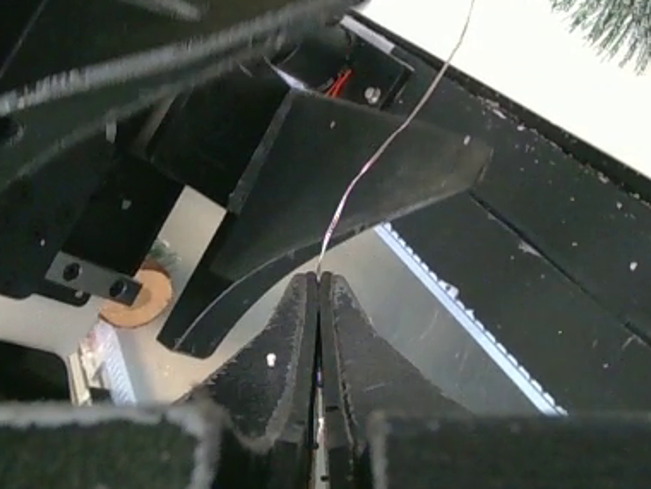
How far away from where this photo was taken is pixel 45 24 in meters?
0.144

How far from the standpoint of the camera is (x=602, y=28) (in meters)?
0.341

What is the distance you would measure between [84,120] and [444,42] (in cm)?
45.8

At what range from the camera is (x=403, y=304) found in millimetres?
498

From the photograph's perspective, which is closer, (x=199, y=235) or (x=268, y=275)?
(x=268, y=275)

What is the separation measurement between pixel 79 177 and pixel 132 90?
0.061 metres

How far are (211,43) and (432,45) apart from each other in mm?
462

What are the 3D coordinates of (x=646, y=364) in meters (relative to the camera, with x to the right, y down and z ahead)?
(0.170, 0.063, 0.356)

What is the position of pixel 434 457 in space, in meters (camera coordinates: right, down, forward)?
(0.005, 0.010, 0.033)

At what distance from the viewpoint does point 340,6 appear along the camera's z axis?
4.88 inches

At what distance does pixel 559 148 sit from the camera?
0.437m

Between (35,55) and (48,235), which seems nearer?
(35,55)

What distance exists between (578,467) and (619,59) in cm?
44.9

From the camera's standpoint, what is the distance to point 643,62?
1.169ft

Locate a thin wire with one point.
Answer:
(362, 172)

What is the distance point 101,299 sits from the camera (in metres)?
0.239

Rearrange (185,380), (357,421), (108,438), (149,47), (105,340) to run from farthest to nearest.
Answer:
(105,340) → (185,380) → (149,47) → (357,421) → (108,438)

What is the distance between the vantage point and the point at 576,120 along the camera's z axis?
1.423 ft
